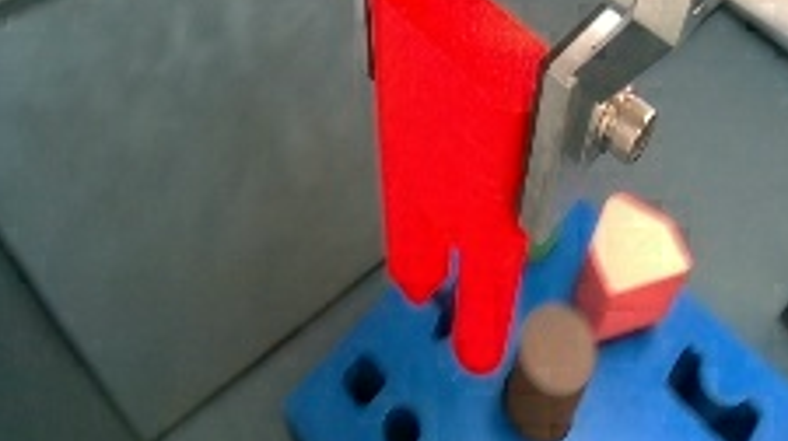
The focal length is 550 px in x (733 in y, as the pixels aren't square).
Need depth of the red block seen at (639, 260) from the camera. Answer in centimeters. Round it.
31 centimetres
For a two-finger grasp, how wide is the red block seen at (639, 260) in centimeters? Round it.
5 centimetres
